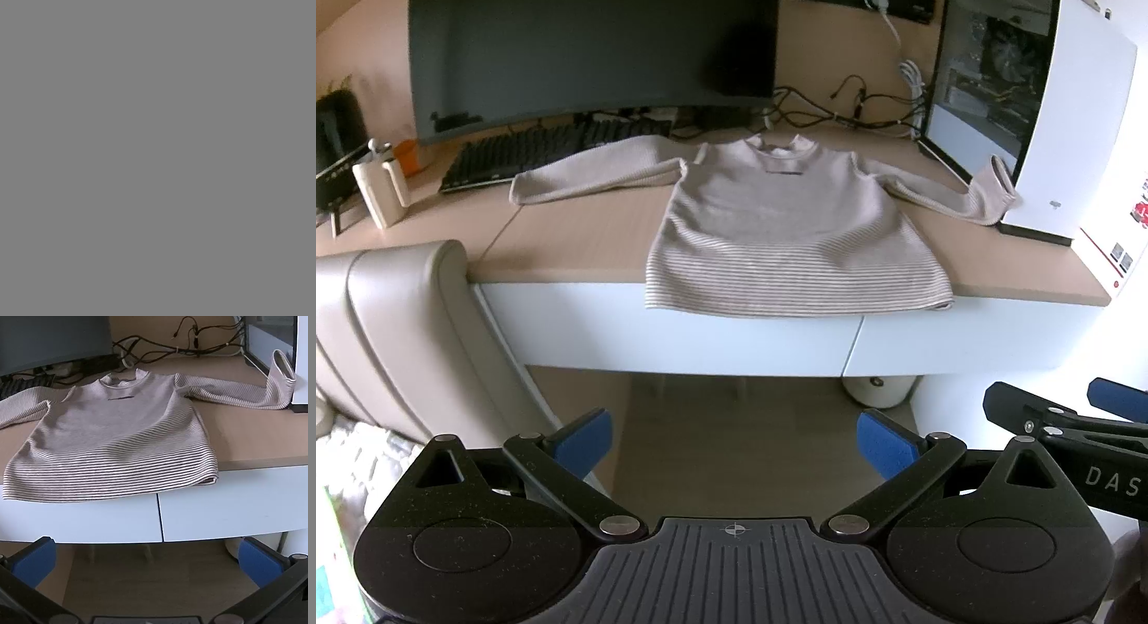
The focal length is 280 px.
Please report the distance between the lens and the wooden desk at [292, 439]. Answer in millimetres.
approx. 416 mm

Give the depth of the point at [297, 433] relative to the camera. Answer in millimetres.
approx. 429 mm

Depth-wise, the point at [307, 499] or the point at [177, 573]: which comes first?
the point at [307, 499]

What's the depth to the point at [290, 430] in millimetres?
approx. 439 mm

I want to know how far the point at [159, 582] is from the camera. Answer in millimetres.
approx. 1077 mm

Let me know whether the point at [105, 620] is farther from the camera than 100 mm. True or false?
false

does the point at [183, 474] sit further than 200 mm away from the lens
True or false?
true

